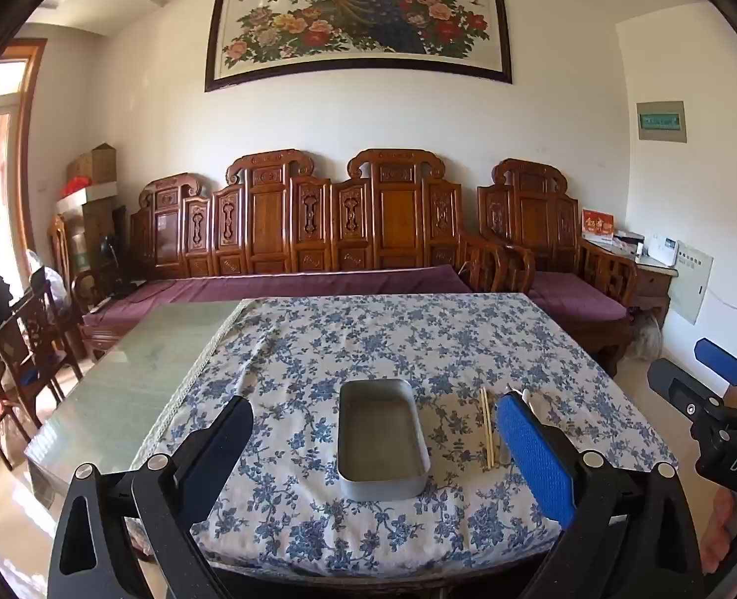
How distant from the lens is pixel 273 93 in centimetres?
137.9

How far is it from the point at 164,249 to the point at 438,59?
199.0 cm

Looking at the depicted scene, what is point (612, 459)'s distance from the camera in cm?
33.9

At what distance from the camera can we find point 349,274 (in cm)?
154.3

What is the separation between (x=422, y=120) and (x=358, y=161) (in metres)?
0.432

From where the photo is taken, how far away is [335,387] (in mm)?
578

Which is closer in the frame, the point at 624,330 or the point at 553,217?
the point at 624,330

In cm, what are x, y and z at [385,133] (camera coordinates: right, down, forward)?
(9.0, -90.7, 148.7)

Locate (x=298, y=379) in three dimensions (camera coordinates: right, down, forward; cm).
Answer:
(-14.5, 16.3, 60.2)

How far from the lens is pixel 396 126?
57.85 inches

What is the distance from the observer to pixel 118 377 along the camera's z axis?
1.842 feet

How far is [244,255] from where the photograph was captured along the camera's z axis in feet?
5.264

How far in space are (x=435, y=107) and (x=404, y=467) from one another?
169.6 cm

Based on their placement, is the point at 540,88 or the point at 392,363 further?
the point at 540,88

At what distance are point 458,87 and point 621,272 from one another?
1.340 meters

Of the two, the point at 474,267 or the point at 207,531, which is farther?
the point at 474,267

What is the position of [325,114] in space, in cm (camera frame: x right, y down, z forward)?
(-24.1, -102.3, 144.1)

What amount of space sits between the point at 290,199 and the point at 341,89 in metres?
0.694

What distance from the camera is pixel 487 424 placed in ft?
1.531

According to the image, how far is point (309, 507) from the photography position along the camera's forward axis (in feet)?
1.100

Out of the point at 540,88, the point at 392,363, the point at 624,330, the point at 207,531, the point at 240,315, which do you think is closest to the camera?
the point at 207,531

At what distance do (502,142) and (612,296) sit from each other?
105.8 cm

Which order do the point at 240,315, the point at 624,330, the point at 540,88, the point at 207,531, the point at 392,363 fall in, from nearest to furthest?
the point at 207,531
the point at 392,363
the point at 240,315
the point at 624,330
the point at 540,88
